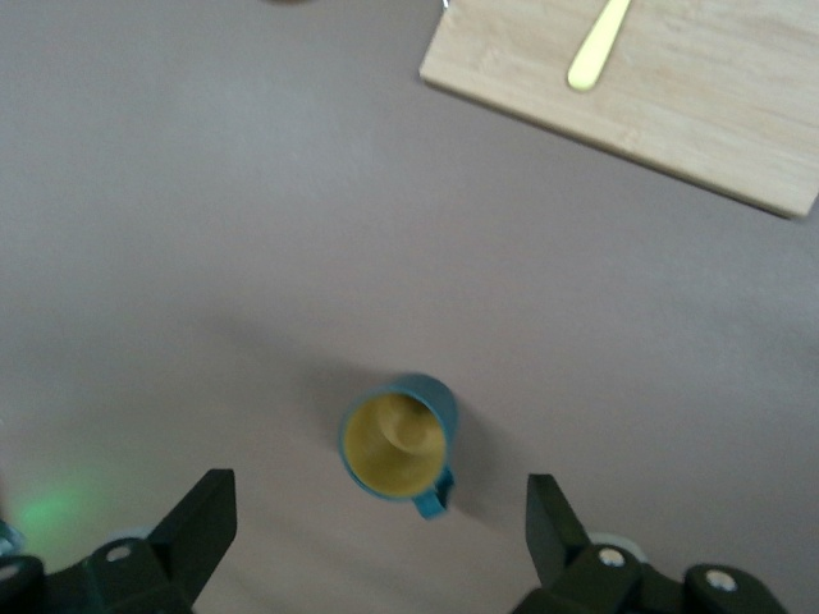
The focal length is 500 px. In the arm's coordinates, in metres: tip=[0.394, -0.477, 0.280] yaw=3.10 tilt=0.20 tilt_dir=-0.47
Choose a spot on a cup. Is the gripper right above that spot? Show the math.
Cup: pixel (397, 434)
Going straight down, the gripper lands at: (461, 379)
Offset right in the picture ≈ -0.054 m
Offset up in the picture ≈ -0.044 m
Picture right, in the arm's axes = (cos(yaw), sin(yaw)) = (cos(3.10), sin(3.10)) = (-0.999, 0.042)
Picture up, in the arm's axes = (-sin(yaw), cos(yaw)) = (-0.042, -0.999)
Move = offset right × picture right + offset up × picture up = -0.054 × (-0.999, 0.042) + (-0.044) × (-0.042, -0.999) = (0.056, 0.042) m
New position = tip + move = (0.394, -0.477) + (0.056, 0.042) = (0.450, -0.435) m
Distance to move = √(0.056² + 0.042²) = 0.070 m
Lined up (within 0.02 m)? 0.070 ≥ 0.02, so no
